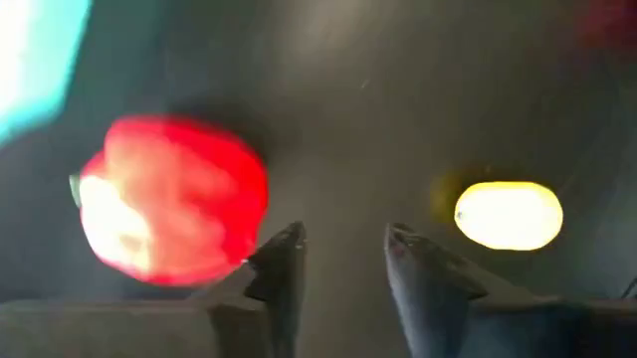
> How far is the lemon at (508, 214) from where the picture was taken? Answer in a sentence.
The photo places the lemon at (508, 214) at a depth of 210 millimeters.
> I'm trying to figure out if the red pepper at (171, 211) or the point at (549, 206) is closer to the camera. Which? Answer in a sentence.
Of the red pepper at (171, 211) and the point at (549, 206), the lower depth value goes to the red pepper at (171, 211).
> How far back from the lens is the point at (139, 169)? Answer in a sentence.
The estimated depth of the point at (139, 169) from the camera is 141 millimeters.
> Depth estimate for the point at (616, 126), please. Answer in a sentence.
Judging by eye, the point at (616, 126) is 256 millimeters from the camera.
> Compute the depth of the point at (234, 189) in camera coordinates. Answer in a sentence.
The point at (234, 189) sits 159 millimeters from the camera.
> Tell me how far into the scene the point at (96, 120) sits, measured from the camera. Answer in a sentence.
The camera sees the point at (96, 120) at a depth of 191 millimeters.
> How far is the point at (356, 278) from where the picture was taken? Answer in a sentence.
The point at (356, 278) has a depth from the camera of 248 millimeters.
> Along the viewing direction, how far away is the point at (277, 78)? Answer in a sentence.
Measured from the camera, the point at (277, 78) is 203 millimeters away.
